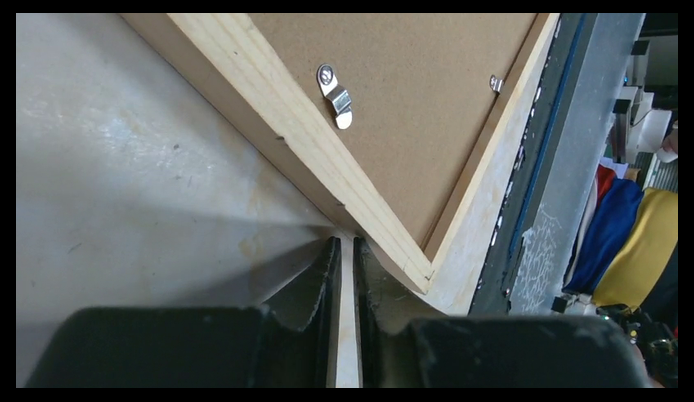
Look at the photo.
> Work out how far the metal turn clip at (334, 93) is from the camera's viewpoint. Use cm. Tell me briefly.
Depth: 12.3 centimetres.
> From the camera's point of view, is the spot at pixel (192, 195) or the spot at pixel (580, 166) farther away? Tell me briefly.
The spot at pixel (580, 166), by depth.
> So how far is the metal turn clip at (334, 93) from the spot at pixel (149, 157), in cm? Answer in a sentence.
The distance is about 6.2 centimetres.
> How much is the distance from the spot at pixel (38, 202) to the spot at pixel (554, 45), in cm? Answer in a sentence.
I get 40.1 centimetres.
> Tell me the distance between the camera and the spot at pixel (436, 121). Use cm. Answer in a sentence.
Its depth is about 17.9 centimetres.
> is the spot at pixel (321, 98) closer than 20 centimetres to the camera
Yes.
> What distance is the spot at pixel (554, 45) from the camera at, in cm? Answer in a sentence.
It's roughly 33.6 centimetres from the lens.
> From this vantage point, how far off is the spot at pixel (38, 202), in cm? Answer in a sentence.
That's 7.5 centimetres.
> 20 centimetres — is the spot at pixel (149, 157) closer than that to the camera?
Yes.
